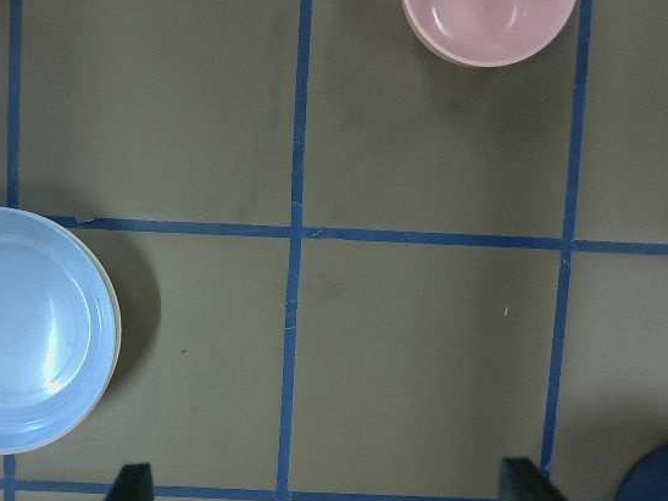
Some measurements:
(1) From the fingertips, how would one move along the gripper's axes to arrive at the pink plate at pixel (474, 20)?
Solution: right: 5.9 inches, up: 9.1 inches, forward: 13.5 inches
